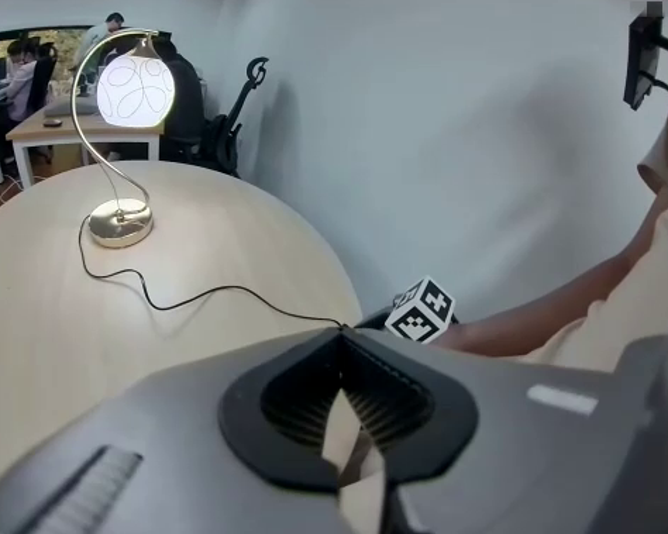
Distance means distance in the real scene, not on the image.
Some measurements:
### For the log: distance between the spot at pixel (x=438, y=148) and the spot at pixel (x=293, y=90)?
My estimate is 101.4 cm.

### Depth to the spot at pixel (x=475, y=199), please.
The depth is 56.3 cm.

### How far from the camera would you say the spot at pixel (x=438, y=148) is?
Approximately 59.3 cm.

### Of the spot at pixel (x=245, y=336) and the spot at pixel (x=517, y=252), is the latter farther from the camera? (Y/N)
Y

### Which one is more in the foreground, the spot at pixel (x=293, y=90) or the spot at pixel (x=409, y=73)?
That's the spot at pixel (x=409, y=73).

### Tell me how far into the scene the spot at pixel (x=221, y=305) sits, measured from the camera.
It's roughly 37.6 cm from the lens.

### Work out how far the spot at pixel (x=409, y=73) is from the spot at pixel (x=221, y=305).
~93.6 cm

